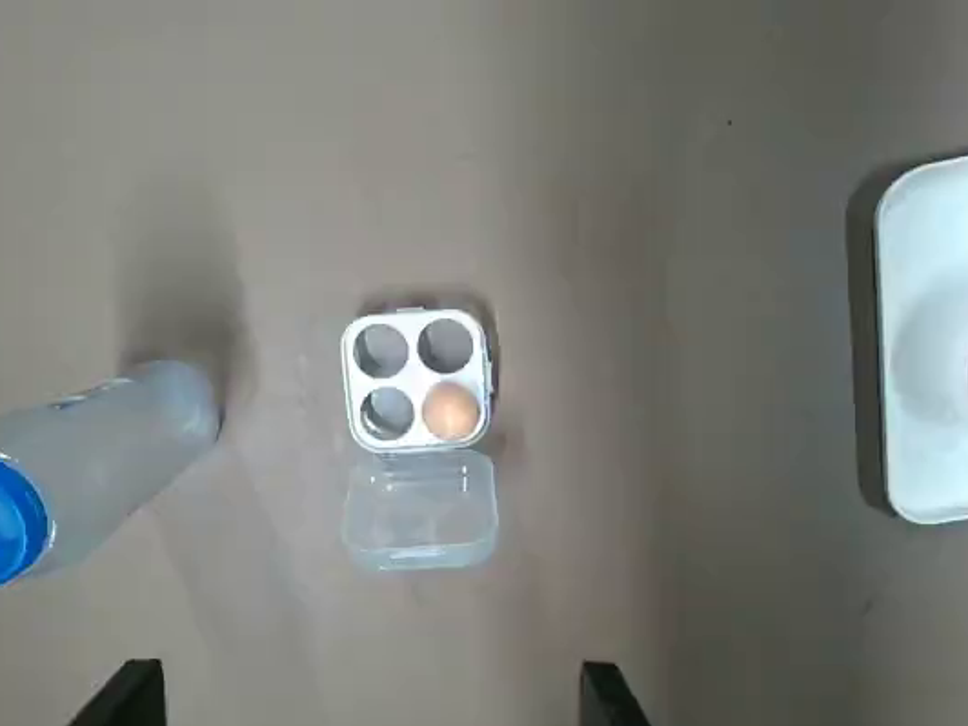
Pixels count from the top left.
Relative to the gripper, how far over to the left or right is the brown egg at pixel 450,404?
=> Right 1.1 inches.
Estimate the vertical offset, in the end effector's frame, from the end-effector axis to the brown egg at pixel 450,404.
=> Up 1.3 inches.
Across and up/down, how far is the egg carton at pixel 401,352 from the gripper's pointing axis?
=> Left 0.3 inches / up 2.8 inches.
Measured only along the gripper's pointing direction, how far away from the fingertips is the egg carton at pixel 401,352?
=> 15.0 inches.
